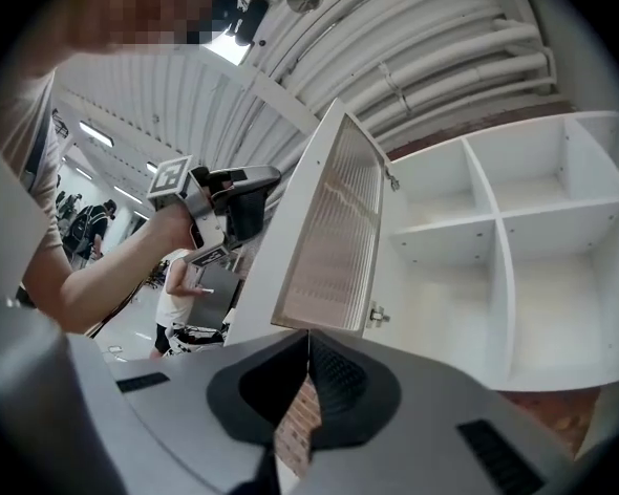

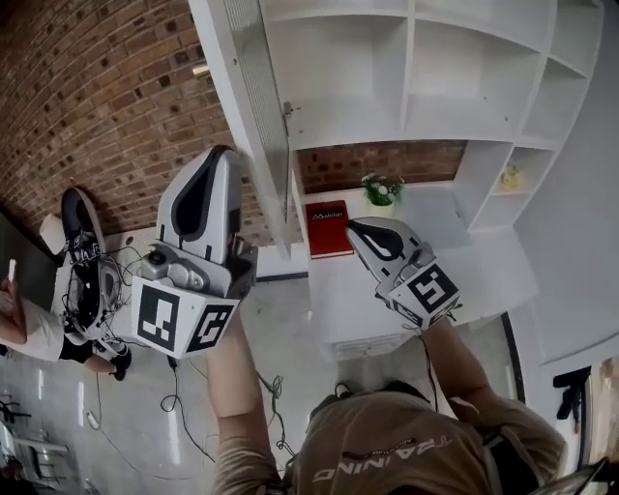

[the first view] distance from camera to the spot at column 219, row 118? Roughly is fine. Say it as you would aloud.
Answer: one hundred forty-one centimetres
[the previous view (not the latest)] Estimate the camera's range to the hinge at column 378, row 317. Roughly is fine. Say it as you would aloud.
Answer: thirty-three centimetres
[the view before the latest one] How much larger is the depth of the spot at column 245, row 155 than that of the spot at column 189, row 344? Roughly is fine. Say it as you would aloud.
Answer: one hundred eleven centimetres
